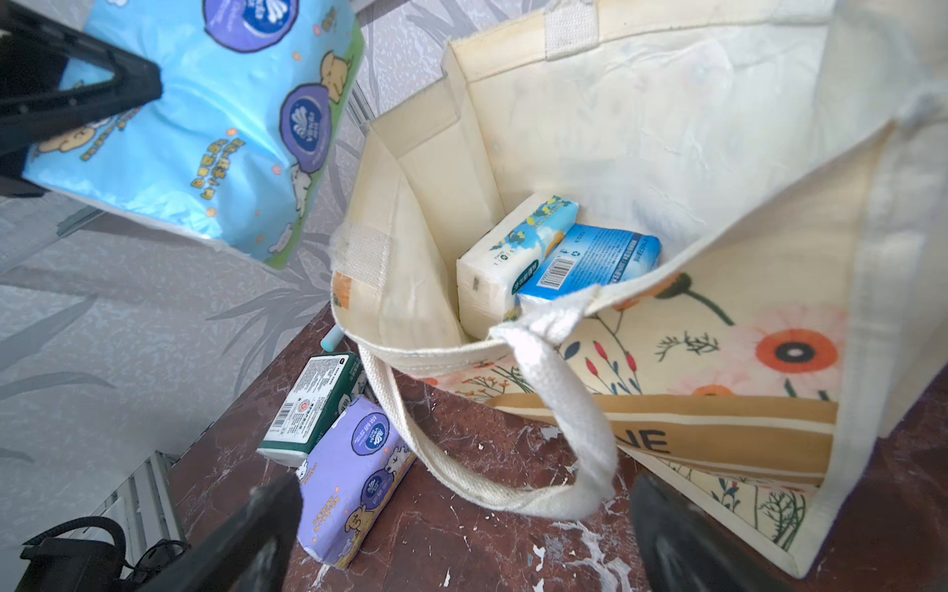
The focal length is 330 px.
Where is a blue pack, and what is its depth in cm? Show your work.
Pixel: (597, 255)
Edges: (534, 273), (653, 236)
Apparent size = √((653 − 534)² + (273 − 236)²) = 125 px
True size ≈ 11.7 cm
Distance from the camera = focal length × true size / apparent size = 330 × 11.7 / 125 = 30.9 cm
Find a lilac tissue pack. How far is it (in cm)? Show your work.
Pixel: (350, 473)
Edges: (307, 458), (384, 505)
Apparent size = √((384 − 307)² + (505 − 458)²) = 90 px
True size ≈ 10.1 cm
Distance from the camera = focal length × true size / apparent size = 330 × 10.1 / 90 = 37.0 cm
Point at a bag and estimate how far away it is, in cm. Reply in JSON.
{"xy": [742, 130], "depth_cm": 20.5}
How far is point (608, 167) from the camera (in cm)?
31.0
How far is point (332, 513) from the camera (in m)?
0.32
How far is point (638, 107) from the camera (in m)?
0.26
